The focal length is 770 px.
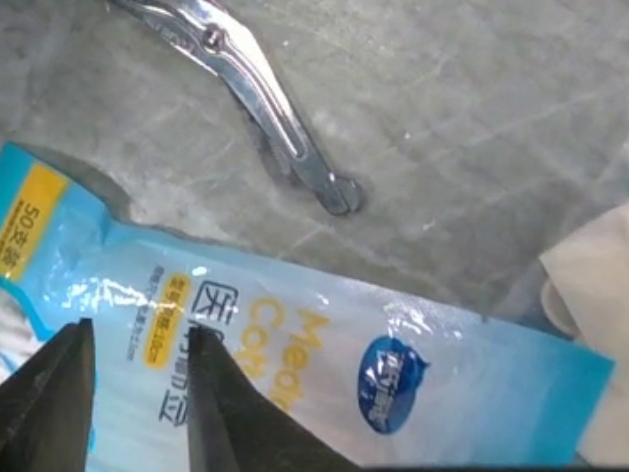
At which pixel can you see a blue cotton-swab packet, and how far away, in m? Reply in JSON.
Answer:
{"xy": [287, 349], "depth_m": 0.194}

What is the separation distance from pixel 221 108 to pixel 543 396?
0.106 meters

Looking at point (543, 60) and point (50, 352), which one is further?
point (543, 60)

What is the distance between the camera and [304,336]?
0.195 meters

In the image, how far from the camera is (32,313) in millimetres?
194

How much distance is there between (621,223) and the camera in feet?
0.621

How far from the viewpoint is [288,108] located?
199 millimetres

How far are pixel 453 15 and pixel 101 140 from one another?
9.5 centimetres

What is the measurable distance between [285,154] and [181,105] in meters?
0.031

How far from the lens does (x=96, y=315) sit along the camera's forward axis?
19.3 centimetres

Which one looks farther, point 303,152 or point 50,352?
point 303,152

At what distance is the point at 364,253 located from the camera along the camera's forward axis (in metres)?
0.203

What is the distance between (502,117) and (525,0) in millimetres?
27

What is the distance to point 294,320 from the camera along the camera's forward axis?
195 millimetres

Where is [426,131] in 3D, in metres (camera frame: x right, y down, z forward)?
(0.026, -0.026, 0.197)

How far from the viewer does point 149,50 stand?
20.2cm

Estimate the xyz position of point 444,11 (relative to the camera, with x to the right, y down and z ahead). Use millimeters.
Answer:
(30, -54, 193)
